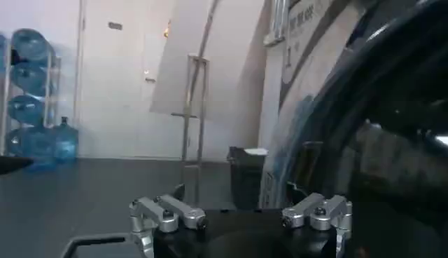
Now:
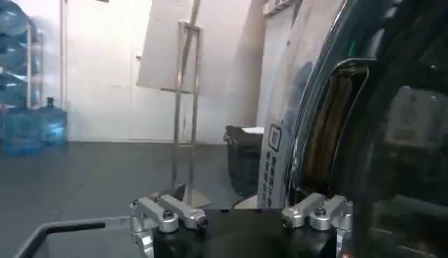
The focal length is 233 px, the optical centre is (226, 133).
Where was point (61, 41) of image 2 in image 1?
[77, 64]
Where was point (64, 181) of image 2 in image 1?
[77, 197]
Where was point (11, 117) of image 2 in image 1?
[29, 135]
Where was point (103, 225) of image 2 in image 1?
[123, 239]
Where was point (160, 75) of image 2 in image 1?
[171, 101]
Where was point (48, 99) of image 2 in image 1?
[63, 118]
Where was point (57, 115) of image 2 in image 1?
[69, 133]
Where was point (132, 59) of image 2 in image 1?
[142, 81]
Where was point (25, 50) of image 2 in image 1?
[45, 74]
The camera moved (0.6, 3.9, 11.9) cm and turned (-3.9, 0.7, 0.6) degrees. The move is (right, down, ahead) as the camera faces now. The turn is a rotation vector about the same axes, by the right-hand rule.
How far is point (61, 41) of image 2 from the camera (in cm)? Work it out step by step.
Same point in image 1: (77, 64)
Lens distortion: small
With the camera's turn undone = (77, 64) rotated by (3.9, -0.7, -0.6) degrees = (69, 47)
Disparity in x = 69 − 61 = 8 px, too small to triangulate
Estimated depth ≈ 261.6 cm
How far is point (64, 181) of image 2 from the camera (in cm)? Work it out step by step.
Same point in image 1: (77, 197)
Lens distortion: small
With the camera's turn undone = (77, 197) rotated by (3.9, -0.7, -0.6) degrees = (76, 182)
Disparity in x = 76 − 64 = 12 px
Pixels from centre = 76 − 226 = -150 px
Depth = (focal length × move right − pixels from centre × move ahead) ÷ disparity = (233 × 0.6 − (-150) × 11.9) ÷ 12 = (139.8 − (-1785)) ÷ 12 = 1924.8 ÷ 12 = 160.4 cm
